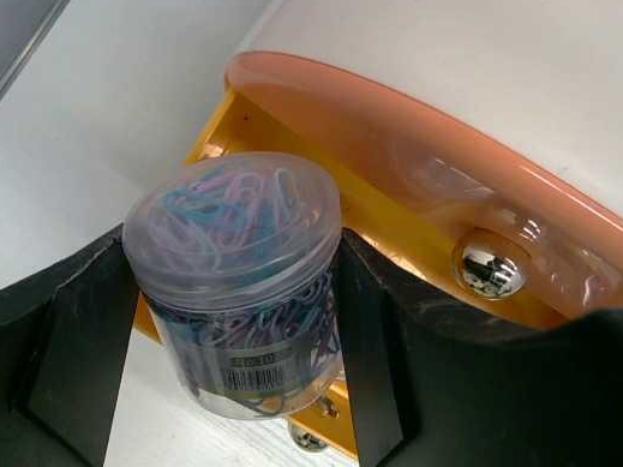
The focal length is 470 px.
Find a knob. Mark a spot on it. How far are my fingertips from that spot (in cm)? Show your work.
Where the fingertips would meet: pixel (236, 236), depth ≈ 14.9 cm
Knob: pixel (491, 265), depth ≈ 14.4 cm
Forward = object depth - fingertip depth = 14.4 - 14.9 = -0.5 cm
Right of the fingertips ≈ 7.8 cm
Down from the fingertips ≈ 0.9 cm
Distance = √(forward² + right² + down²) = √((-0.5)² + 7.8² + 0.9²) = 7.9 cm
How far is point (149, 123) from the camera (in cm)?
35.7
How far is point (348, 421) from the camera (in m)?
0.20
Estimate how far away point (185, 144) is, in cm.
35.6
